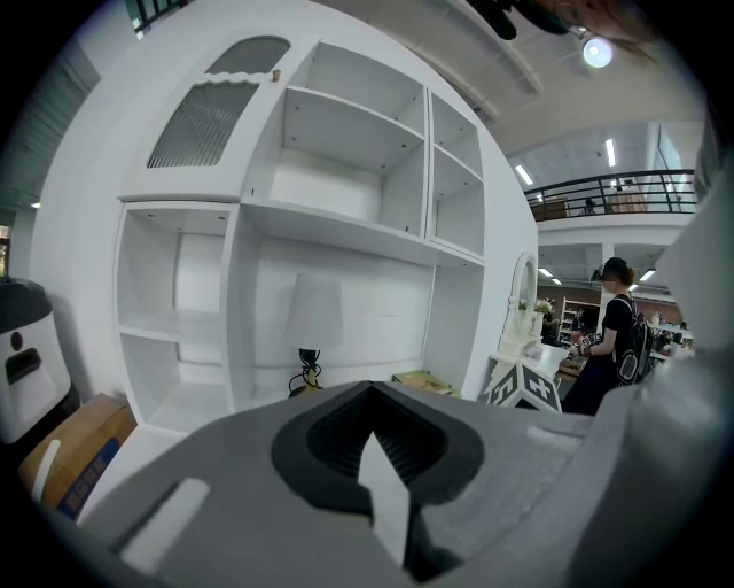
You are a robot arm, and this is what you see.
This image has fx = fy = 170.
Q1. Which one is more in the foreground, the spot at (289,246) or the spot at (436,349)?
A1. The spot at (289,246), it seems.

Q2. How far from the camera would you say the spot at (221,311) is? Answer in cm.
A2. It's 24.8cm away.

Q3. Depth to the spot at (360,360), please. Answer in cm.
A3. 64.4cm or so.

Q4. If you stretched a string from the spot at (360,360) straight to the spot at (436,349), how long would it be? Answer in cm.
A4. It comes to 32.4cm.

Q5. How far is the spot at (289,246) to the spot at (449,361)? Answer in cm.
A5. ~71.2cm

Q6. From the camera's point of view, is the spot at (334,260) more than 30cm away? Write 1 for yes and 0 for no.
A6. 1

